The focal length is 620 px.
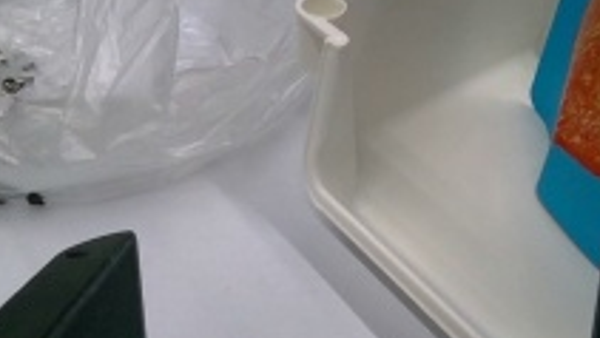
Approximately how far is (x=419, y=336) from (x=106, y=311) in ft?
0.535

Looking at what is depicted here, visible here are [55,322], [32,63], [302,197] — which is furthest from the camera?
[32,63]

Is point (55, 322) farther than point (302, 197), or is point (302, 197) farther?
point (302, 197)

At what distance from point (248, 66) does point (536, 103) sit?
5.23 inches

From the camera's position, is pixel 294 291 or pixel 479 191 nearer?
pixel 294 291

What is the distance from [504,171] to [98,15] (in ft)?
0.610

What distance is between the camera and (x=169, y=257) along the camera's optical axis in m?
0.250

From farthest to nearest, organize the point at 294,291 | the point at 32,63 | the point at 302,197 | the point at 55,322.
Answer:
the point at 32,63 > the point at 302,197 > the point at 294,291 > the point at 55,322

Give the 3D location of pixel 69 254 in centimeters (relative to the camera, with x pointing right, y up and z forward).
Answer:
(-3.3, -1.2, 8.9)

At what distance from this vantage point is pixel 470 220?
0.263 meters

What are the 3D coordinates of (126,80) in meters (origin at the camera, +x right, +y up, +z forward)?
(-0.067, 0.033, 0.244)

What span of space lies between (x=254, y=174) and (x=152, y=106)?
0.059 meters

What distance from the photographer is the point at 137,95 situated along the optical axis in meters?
0.244

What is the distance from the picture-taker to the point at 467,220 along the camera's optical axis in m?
0.263

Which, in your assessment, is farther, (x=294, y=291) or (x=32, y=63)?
(x=32, y=63)

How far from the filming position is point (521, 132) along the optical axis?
0.301 m

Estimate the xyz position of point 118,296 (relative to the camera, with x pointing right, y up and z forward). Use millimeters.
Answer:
(-25, -18, 85)

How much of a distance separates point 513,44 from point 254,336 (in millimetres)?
210

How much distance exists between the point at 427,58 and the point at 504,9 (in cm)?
5.2

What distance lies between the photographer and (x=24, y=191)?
0.249 meters

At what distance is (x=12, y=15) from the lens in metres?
0.356

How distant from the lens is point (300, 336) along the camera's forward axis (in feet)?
0.732

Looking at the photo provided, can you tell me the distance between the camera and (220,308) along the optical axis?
9.14 inches
